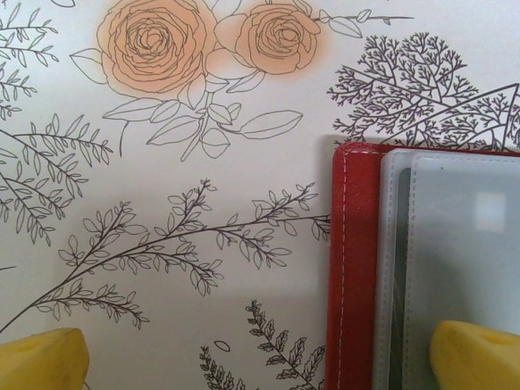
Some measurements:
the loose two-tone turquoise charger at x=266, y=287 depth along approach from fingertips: Loose two-tone turquoise charger not visible.
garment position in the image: Not in frame.
remaining gripper advance to the greyish pockets at x=463, y=268: 0.6 in.
